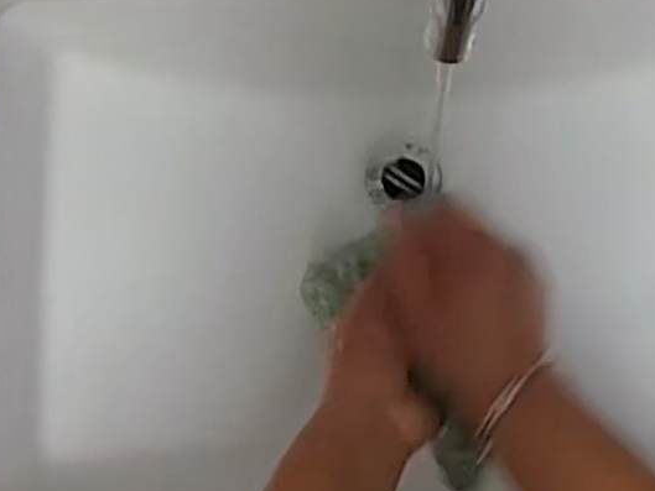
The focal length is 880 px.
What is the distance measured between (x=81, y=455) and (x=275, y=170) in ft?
0.856

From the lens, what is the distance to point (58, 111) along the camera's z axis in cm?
64.9

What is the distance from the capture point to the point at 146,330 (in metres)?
0.688

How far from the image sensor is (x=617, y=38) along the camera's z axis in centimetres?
60.1

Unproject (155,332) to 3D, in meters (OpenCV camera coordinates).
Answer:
(-0.129, 0.068, 0.692)

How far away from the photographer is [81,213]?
26.13 inches

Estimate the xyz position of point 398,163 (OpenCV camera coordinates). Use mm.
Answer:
(60, -65, 706)

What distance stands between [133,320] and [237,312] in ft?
0.272

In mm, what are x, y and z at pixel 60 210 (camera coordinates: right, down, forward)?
(-188, -24, 655)

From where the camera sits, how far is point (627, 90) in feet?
1.995

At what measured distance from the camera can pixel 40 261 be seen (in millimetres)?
640

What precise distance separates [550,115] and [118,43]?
0.317 metres

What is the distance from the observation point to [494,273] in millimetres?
446

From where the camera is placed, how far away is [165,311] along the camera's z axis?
69.9 cm

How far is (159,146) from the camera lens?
2.251 feet

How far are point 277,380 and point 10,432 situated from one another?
212 millimetres

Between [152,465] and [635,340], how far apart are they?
375 millimetres
